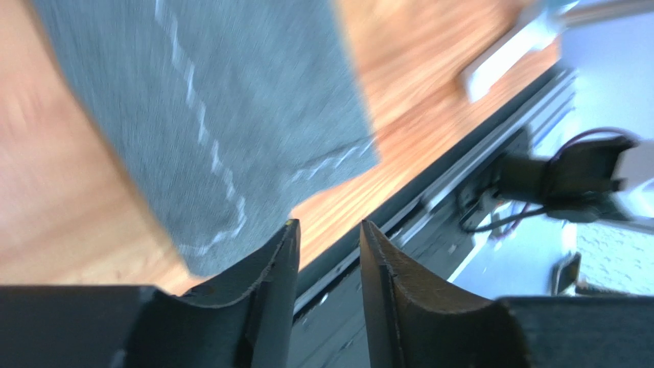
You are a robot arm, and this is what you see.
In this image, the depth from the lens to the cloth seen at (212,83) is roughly 0.204 m.
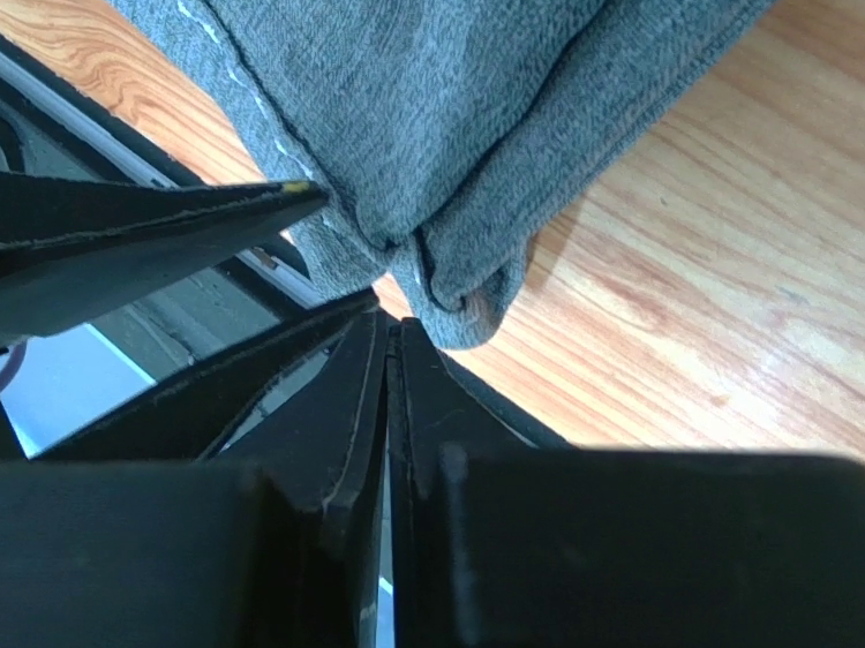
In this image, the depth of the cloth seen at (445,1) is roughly 0.137 m.
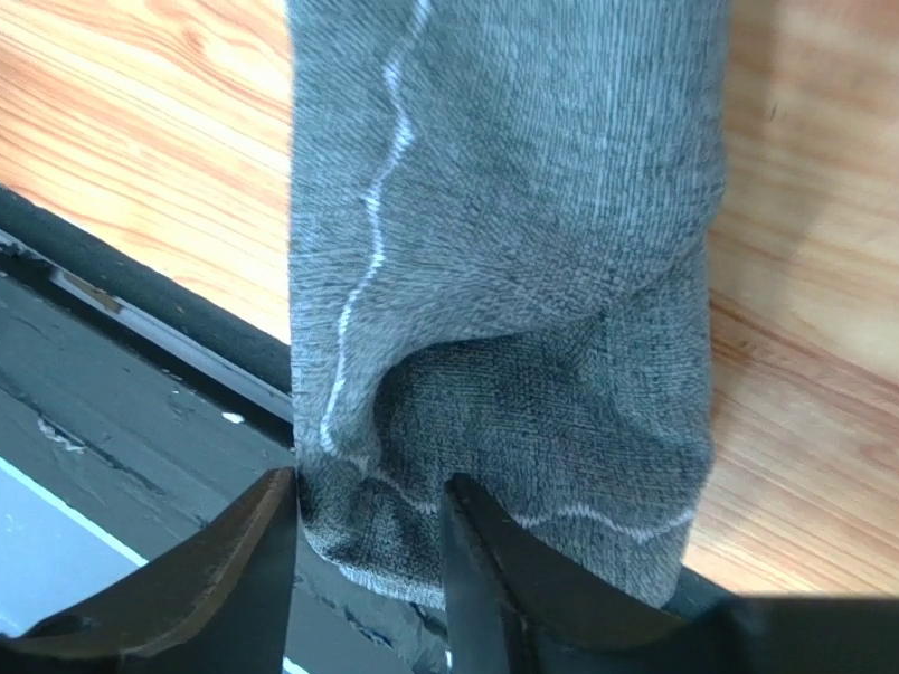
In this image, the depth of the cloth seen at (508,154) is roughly 0.124 m.
